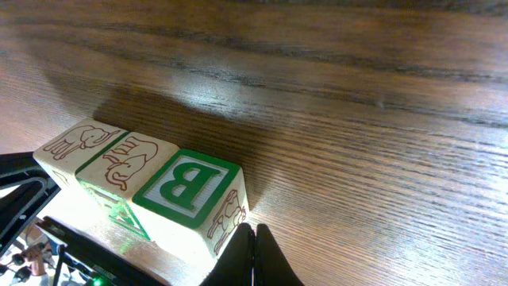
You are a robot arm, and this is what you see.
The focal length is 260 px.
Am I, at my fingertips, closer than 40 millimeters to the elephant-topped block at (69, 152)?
nope
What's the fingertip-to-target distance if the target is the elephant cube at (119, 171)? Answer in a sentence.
Right now, the elephant cube at (119, 171) is 56 millimeters from the gripper tips.
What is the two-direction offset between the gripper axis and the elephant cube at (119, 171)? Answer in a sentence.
To line the gripper up with the elephant cube at (119, 171) in its own frame, it should move 50 millimeters left and 20 millimeters up.
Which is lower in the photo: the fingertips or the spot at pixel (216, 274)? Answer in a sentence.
In the photo, the spot at pixel (216, 274) appears lower than the fingertips.
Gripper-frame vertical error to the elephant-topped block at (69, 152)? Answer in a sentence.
In gripper coordinates, the vertical correction needed to align with the elephant-topped block at (69, 152) is 22 millimeters up.
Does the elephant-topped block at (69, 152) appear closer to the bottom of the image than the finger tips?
Nope.
